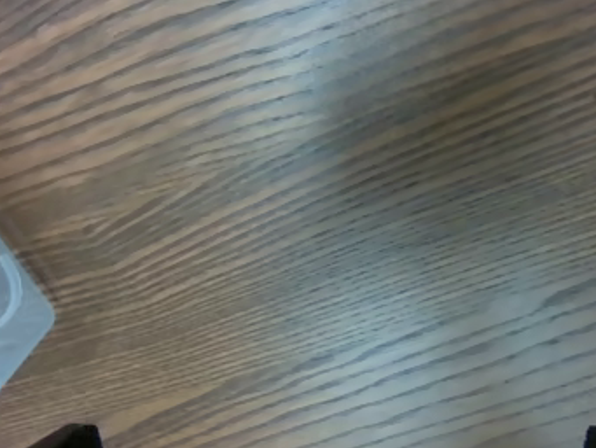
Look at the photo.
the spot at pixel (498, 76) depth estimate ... 192 mm
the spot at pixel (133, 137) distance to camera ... 224 mm
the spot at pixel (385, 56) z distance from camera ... 196 mm
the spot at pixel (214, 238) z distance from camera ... 235 mm
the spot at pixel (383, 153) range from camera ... 210 mm
